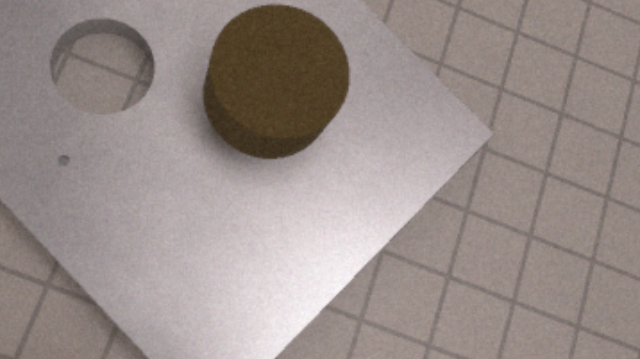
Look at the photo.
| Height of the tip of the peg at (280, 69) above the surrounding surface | 30 millimetres |
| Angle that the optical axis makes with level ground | 71° |
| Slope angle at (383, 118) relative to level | 0° |
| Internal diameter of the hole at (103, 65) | 42 millimetres |
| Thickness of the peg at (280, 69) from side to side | 55 millimetres |
